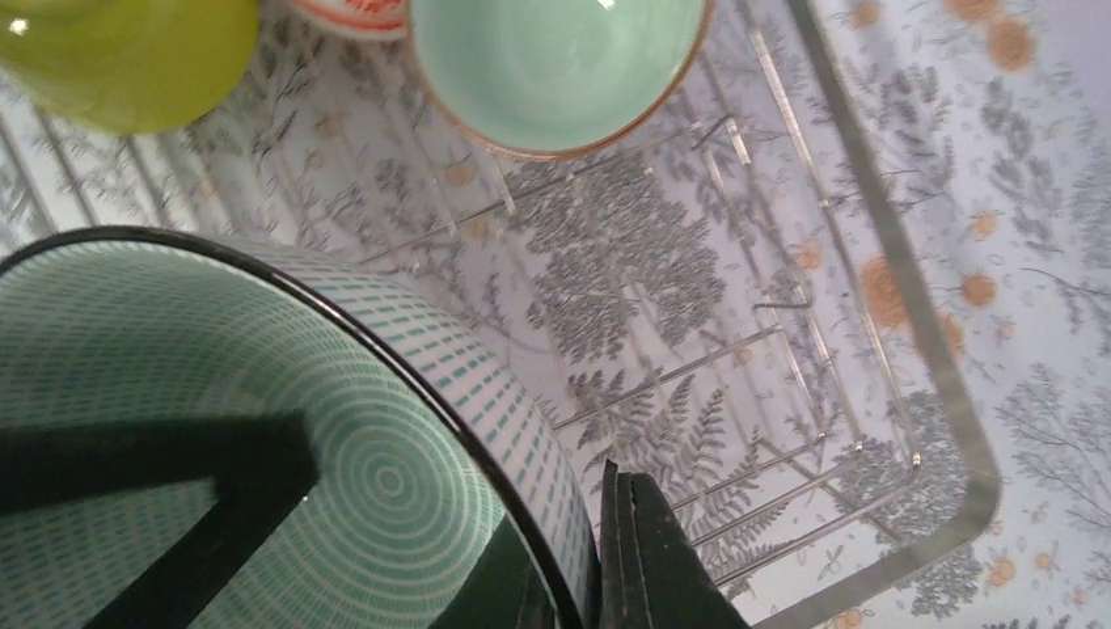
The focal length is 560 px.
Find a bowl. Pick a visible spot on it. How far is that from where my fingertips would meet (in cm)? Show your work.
Where the fingertips would meet: pixel (569, 519), depth ≈ 9.5 cm
Bowl: pixel (549, 72), depth ≈ 24.8 cm
Forward = object depth - fingertip depth = 24.8 - 9.5 = 15.3 cm
Right of the fingertips ≈ -0.6 cm
Down from the fingertips ≈ -14.3 cm
Distance = sqrt(forward^2 + right^2 + down^2) = sqrt(15.3^2 + (-0.6)^2 + (-14.3)^2) = 21.0 cm
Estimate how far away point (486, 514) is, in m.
0.114
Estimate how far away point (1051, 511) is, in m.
0.327
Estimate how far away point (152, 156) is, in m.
0.276
